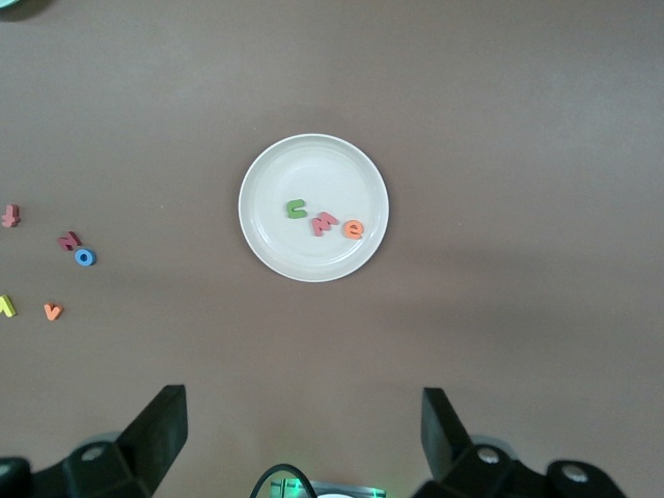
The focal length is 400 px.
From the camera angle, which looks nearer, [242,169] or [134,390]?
[242,169]

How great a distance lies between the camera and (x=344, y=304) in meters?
0.592

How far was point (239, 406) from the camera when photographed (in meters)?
0.642

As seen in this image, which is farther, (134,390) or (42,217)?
(134,390)

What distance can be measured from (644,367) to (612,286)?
0.148m

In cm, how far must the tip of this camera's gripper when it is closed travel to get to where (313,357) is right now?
46.4

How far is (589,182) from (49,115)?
2.402ft

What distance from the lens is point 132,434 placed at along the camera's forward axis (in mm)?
115

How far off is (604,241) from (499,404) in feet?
0.951

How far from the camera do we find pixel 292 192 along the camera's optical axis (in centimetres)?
54.4

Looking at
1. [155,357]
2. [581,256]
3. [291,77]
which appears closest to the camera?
[291,77]

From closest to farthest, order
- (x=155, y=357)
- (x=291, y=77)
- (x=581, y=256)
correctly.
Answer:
1. (x=291, y=77)
2. (x=581, y=256)
3. (x=155, y=357)

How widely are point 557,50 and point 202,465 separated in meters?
0.813

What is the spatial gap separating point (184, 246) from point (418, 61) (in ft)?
1.323

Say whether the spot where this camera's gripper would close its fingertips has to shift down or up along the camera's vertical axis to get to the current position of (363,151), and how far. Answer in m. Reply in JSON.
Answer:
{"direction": "up", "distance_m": 0.191}

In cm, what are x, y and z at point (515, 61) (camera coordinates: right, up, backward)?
(22.8, 23.9, -50.2)

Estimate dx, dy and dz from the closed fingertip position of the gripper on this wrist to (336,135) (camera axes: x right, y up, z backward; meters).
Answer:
(0.013, 0.212, -0.366)

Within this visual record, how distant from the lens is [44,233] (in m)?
0.574

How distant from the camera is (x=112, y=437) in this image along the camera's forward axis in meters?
0.664

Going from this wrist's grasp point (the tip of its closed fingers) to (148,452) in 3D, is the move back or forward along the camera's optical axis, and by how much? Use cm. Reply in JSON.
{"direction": "back", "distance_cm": 4.5}

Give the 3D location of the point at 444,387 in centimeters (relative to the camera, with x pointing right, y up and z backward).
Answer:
(17.1, -21.3, -62.3)

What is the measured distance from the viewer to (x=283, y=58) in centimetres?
50.7

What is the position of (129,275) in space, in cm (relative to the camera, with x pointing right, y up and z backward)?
(-30.2, -3.7, -58.7)

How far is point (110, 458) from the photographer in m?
0.105

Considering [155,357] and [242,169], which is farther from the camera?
[155,357]

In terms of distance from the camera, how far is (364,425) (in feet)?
2.118

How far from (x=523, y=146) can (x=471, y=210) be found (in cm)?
10.5
